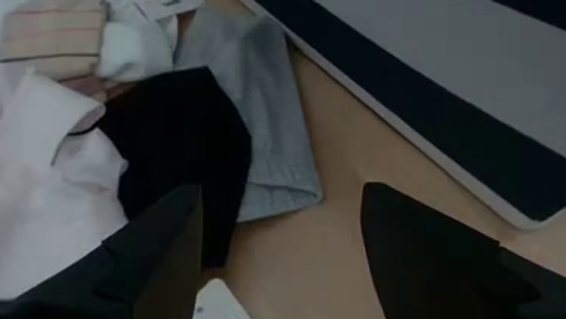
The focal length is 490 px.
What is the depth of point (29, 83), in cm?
30.3
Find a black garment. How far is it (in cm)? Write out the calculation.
Position in the image: (186, 140)
Edge pixels: (119, 193), (251, 151)
Apparent size = √((251 − 119)² + (193 − 151)²) = 139 px
Actual size ≈ 7.7 cm
Depth = focal length × actual size / apparent size = 490 × 7.7 / 139 = 27.1 cm
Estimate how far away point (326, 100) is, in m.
0.335
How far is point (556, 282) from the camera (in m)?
0.063
